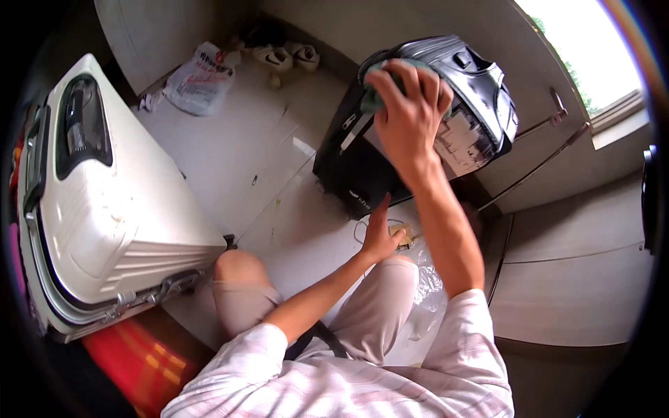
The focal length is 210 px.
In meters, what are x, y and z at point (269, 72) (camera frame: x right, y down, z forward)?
(-0.316, -0.634, 0.874)

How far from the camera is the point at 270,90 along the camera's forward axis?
881 millimetres

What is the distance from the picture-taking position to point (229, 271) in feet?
1.151

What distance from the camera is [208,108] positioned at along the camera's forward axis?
0.769 metres

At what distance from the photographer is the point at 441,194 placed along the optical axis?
261mm

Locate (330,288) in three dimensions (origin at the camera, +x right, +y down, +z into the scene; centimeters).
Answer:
(-0.7, 17.3, 40.2)

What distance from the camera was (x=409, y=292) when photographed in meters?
0.469

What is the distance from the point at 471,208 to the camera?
36.46 inches

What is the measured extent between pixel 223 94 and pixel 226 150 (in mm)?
303

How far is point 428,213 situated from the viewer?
0.279 meters

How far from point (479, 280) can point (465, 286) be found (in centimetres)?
2.7

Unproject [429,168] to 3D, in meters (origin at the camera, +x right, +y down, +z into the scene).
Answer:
(0.122, -0.043, 0.253)

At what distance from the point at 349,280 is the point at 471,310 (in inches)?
9.62

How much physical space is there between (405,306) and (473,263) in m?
0.272

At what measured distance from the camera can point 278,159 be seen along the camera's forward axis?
84.2cm

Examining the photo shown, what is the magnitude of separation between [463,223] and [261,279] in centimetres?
37.3

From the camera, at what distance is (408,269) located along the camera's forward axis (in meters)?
0.468
